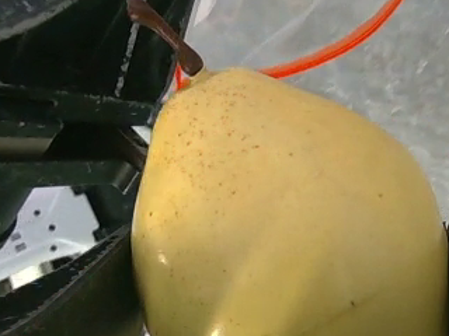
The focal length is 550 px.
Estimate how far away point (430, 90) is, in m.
0.36
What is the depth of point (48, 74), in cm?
15.5
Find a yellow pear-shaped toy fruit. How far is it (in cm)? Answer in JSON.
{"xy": [291, 244], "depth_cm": 10.3}
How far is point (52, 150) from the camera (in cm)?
17.2
